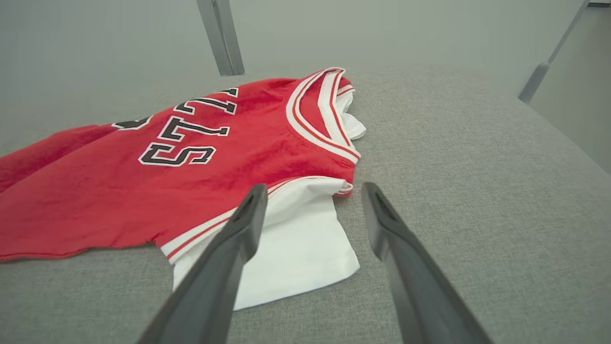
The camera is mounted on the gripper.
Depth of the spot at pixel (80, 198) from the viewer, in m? Its depth is about 0.209 m.
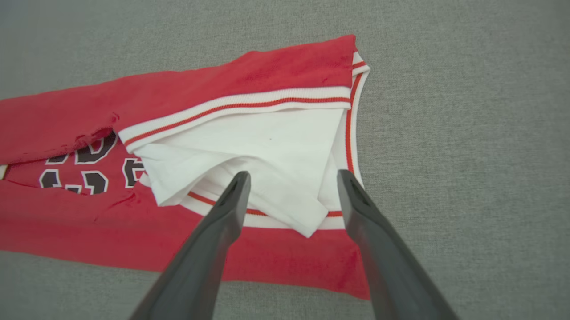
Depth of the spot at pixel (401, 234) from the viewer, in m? Its depth is about 0.142 m.
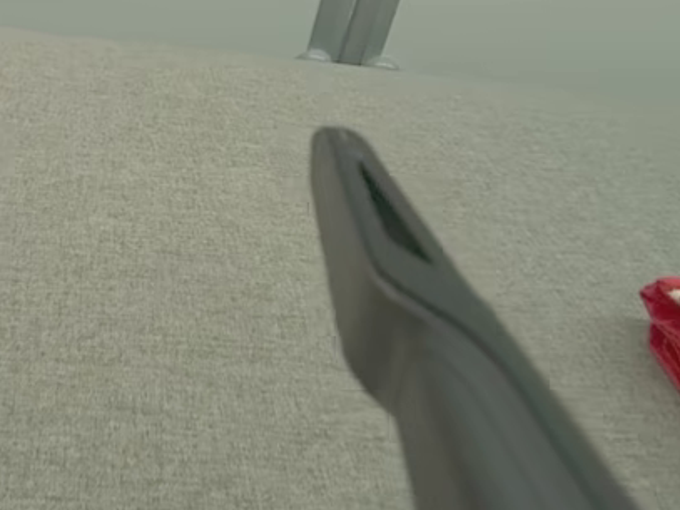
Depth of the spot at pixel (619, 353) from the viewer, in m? Its depth is about 0.325 m.
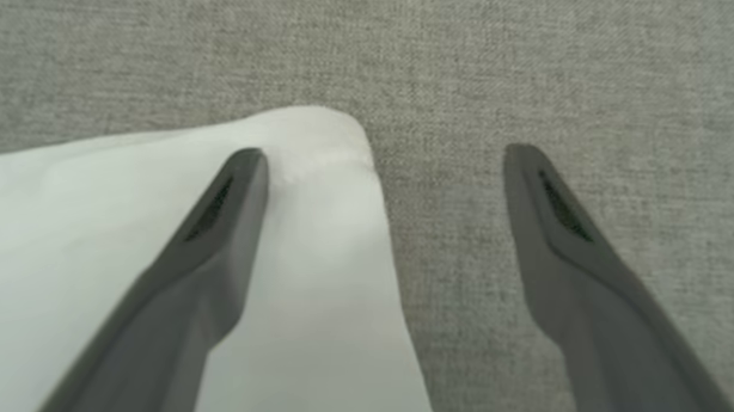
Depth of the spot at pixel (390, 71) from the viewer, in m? Its depth is about 0.123 m.
